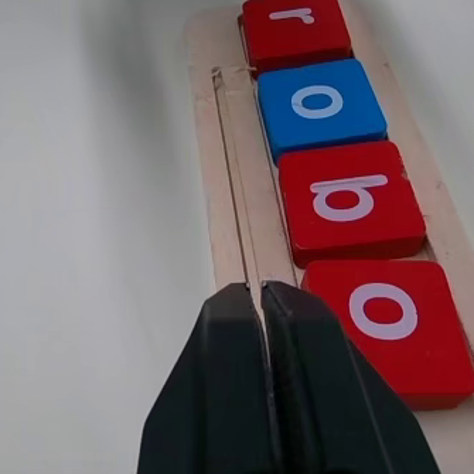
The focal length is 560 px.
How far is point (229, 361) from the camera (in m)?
0.073
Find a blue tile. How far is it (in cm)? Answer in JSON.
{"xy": [316, 106], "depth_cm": 15.1}
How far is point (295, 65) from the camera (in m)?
0.165
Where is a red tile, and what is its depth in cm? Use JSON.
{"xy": [395, 309], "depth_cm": 11.4}
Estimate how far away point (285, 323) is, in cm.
7.7
